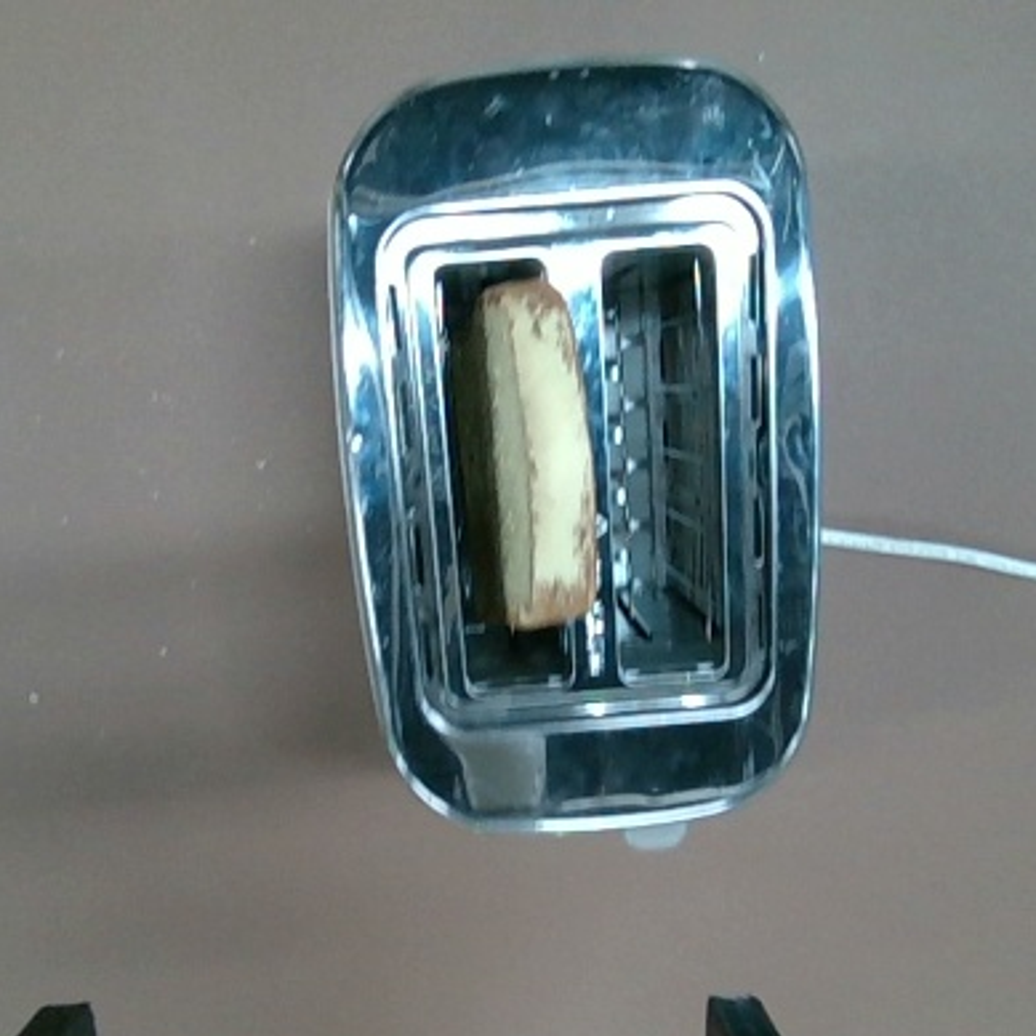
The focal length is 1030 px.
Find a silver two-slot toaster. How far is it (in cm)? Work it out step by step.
Pixel: (640, 187)
Endpoints: (561, 68), (600, 826)
Span in the image = sqrt((600 - 561)^2 + (826 - 68)^2) = 759 px
Physical span ≈ 24.3 cm
Distance from the camera = focal length * physical span / span in the image = 1030 * 24.3 / 759 = 33.0 cm
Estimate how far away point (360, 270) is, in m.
0.320
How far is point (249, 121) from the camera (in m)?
0.474
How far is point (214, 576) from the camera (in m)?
0.524
